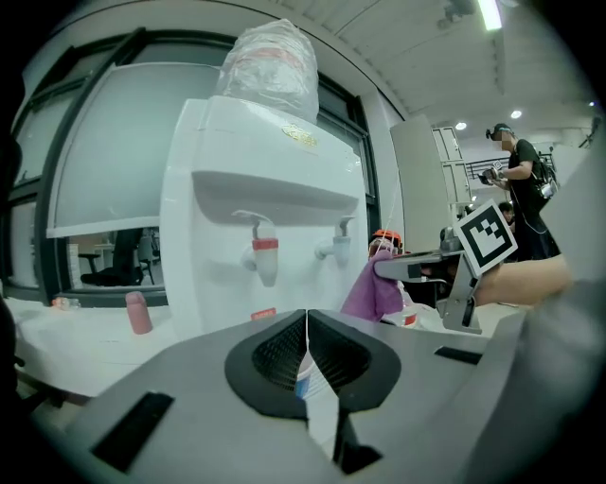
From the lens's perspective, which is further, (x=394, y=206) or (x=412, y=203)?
(x=394, y=206)

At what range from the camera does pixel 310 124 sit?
0.565 ft

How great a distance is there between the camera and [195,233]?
4.70 inches

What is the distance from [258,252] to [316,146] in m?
0.163

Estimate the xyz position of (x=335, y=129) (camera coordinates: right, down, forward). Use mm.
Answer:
(316, -1109, 1185)

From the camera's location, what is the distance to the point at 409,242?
1146 millimetres

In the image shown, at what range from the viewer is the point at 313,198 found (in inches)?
7.87

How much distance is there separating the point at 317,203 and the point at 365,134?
1.761 meters

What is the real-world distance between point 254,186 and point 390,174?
1.574 metres

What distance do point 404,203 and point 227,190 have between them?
4.882 ft

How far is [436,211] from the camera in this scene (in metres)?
0.946

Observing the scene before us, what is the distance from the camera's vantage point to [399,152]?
114.3cm

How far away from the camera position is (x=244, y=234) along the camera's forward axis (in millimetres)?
162

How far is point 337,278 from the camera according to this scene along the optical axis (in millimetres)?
250

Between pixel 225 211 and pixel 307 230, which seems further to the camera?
pixel 307 230

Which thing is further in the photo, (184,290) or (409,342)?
(184,290)

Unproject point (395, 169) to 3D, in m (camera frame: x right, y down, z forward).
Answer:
(0.915, -0.715, 1.201)

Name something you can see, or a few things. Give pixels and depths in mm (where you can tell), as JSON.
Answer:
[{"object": "person", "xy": [522, 179]}, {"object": "cloth", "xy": [369, 288], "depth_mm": 221}, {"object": "dispenser", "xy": [256, 189], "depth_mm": 152}]
